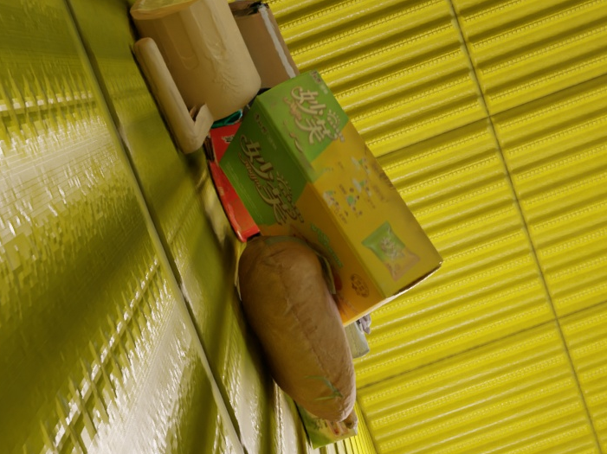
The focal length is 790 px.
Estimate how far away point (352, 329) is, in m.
0.973
